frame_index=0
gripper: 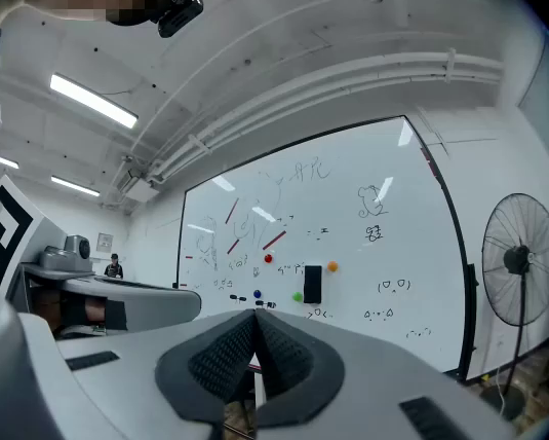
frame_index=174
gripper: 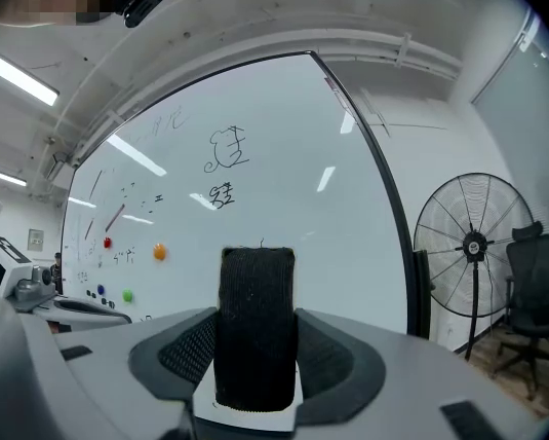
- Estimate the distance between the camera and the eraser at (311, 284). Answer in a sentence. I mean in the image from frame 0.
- That's 43.4 cm.
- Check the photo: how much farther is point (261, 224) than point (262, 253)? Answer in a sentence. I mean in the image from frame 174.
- Depth difference is 12.9 cm.
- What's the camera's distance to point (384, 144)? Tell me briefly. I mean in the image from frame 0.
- Depth: 48.4 cm.
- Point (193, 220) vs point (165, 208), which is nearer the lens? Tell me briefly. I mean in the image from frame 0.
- Point (193, 220).
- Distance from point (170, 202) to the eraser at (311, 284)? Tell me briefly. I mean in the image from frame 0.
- Approximately 339.8 cm.
